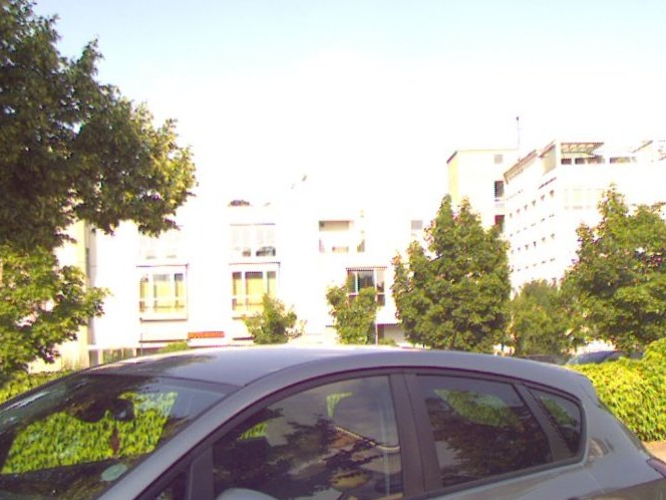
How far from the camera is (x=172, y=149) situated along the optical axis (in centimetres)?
1010

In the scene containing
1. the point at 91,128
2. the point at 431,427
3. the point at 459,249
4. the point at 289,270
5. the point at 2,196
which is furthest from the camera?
the point at 289,270

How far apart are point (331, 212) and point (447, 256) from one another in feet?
152

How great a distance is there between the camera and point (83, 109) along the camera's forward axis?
9277 mm

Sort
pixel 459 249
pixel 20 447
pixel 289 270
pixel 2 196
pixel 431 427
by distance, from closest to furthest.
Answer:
1. pixel 431 427
2. pixel 20 447
3. pixel 2 196
4. pixel 459 249
5. pixel 289 270

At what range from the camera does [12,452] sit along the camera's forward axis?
11.7ft

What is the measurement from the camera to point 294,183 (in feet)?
260

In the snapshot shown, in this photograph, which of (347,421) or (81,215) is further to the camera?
(81,215)

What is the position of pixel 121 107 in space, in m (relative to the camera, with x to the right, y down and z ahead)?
(-2.06, -1.31, 9.71)

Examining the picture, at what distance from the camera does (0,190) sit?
894cm

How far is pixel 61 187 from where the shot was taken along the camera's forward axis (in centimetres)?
996

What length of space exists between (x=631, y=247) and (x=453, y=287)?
24.9 ft

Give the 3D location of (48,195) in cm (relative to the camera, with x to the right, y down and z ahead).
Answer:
(-286, -52, 992)

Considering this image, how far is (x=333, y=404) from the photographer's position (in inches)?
136

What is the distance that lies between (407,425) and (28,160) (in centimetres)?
643

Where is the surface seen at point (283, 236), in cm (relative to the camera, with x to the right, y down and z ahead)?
(-369, -85, 7243)

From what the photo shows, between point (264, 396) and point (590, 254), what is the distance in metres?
25.2

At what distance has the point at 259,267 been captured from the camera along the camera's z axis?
71.6m

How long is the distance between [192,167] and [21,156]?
172cm

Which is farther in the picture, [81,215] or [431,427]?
[81,215]

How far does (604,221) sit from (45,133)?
21.2 meters

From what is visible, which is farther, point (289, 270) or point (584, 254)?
point (289, 270)

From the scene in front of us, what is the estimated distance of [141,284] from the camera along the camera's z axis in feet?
236
